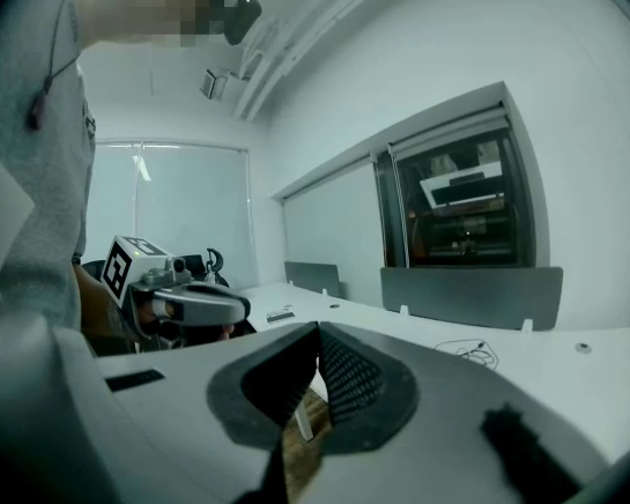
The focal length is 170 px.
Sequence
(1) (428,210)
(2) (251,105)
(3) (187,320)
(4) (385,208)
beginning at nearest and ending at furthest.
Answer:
(3) (187,320), (1) (428,210), (4) (385,208), (2) (251,105)

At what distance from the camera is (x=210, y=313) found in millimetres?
170

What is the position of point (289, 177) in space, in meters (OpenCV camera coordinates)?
(-0.258, -0.743, 1.640)

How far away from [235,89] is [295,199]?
5.134ft

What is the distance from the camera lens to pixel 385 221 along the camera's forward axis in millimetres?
1093

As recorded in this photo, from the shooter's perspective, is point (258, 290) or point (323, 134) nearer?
point (323, 134)

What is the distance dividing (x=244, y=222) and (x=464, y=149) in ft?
6.690

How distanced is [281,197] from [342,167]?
954mm

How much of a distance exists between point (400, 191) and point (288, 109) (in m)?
1.592

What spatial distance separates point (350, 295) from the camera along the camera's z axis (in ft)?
4.518

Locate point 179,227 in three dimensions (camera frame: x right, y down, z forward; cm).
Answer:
(-135.5, -22.6, 149.2)

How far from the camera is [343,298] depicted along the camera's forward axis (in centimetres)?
143.4

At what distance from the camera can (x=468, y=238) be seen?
2.644 feet

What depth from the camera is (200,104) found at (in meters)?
1.467

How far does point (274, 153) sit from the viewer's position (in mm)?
1885

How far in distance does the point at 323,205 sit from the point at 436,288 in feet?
3.679

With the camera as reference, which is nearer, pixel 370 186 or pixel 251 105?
pixel 370 186

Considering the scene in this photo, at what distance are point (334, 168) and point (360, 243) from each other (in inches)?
25.59

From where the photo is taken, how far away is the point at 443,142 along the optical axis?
0.739 metres

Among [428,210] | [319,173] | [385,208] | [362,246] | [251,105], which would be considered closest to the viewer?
[428,210]

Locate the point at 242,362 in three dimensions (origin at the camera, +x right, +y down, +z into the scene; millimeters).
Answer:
(-31, 47, 66)

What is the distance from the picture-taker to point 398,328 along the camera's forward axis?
72.7cm

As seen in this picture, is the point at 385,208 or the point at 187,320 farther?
the point at 385,208
